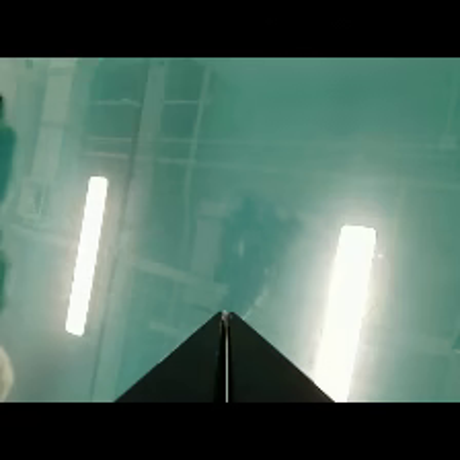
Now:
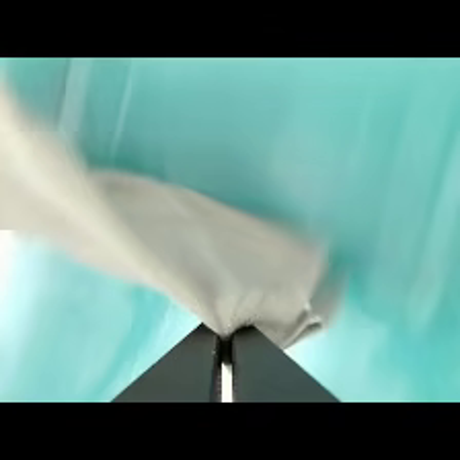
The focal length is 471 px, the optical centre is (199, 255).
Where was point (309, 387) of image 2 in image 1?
on the gripper
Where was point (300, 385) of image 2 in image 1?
on the gripper
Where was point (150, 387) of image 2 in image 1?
on the gripper
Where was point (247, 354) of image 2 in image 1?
on the gripper
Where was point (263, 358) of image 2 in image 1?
on the gripper
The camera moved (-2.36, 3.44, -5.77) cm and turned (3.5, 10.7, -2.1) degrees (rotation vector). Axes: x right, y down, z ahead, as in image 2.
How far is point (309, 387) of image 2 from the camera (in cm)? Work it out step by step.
In image 1: it moves with the camera, so can't triangulate
Depth by eye ≈ 11.3 cm
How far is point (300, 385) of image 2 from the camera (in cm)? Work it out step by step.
In image 1: it moves with the camera, so can't triangulate
Depth by eye ≈ 11.4 cm
